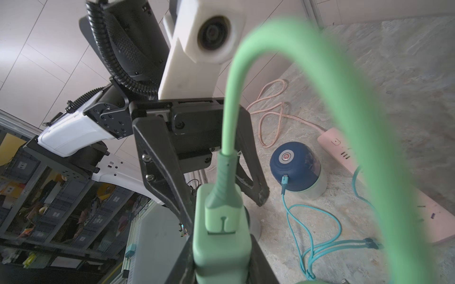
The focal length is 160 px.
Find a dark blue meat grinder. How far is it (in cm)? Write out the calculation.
Location: (295, 167)
Edges: (279, 146), (319, 196)
Apparent span = √((319 − 279)² + (196 − 146)²) = 64 px
Physical span ≈ 12.7 cm
Depth = focal length × physical span / apparent span = 160 × 12.7 / 64 = 31.8 cm
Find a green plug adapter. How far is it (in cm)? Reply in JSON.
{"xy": [222, 245], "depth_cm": 7.4}
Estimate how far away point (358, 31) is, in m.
0.492
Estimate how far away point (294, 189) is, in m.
0.312
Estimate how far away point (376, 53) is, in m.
0.416
